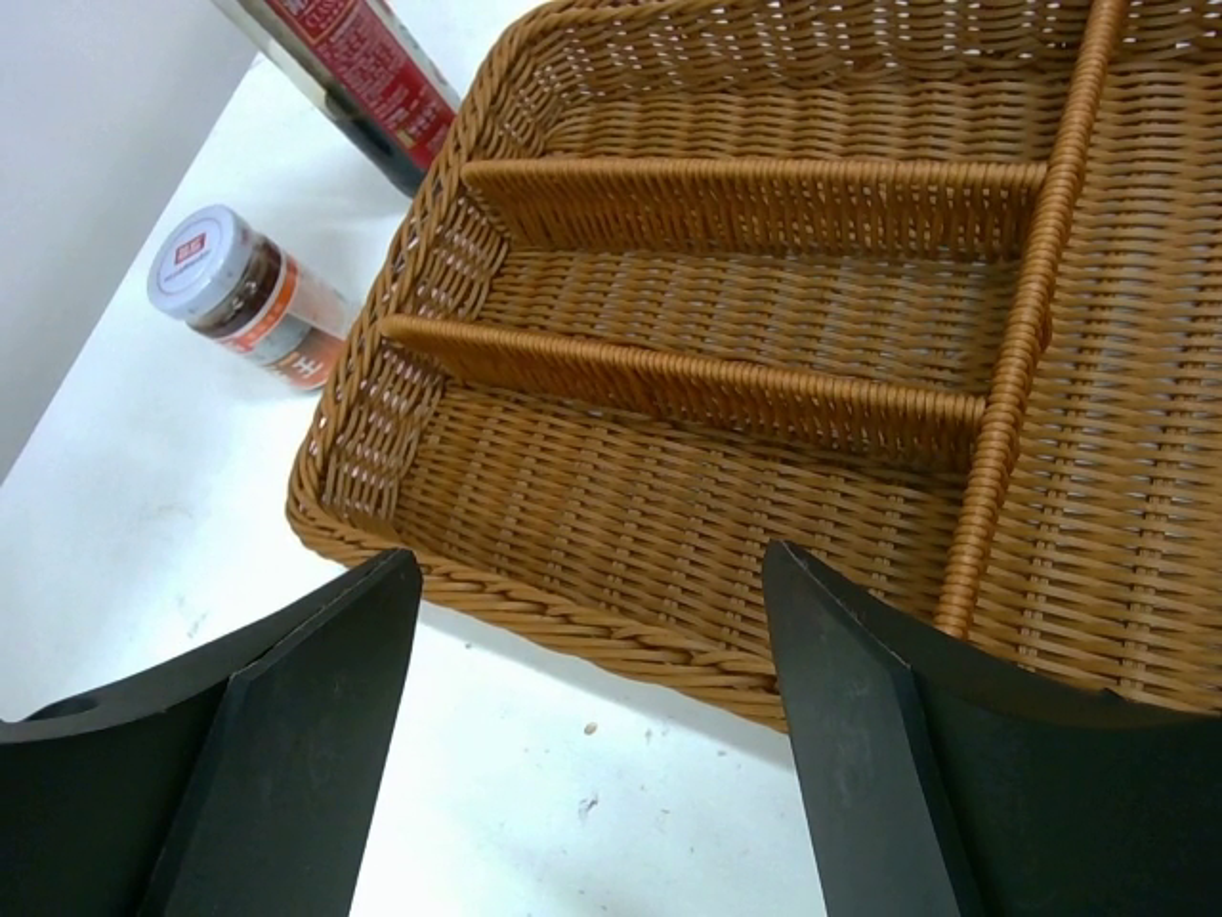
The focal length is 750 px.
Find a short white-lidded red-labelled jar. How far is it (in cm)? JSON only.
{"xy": [222, 277], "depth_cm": 36.0}
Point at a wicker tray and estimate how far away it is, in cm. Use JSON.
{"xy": [711, 300], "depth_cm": 33.3}
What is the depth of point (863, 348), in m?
0.297
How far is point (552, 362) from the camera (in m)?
0.297
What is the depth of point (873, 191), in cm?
26.8
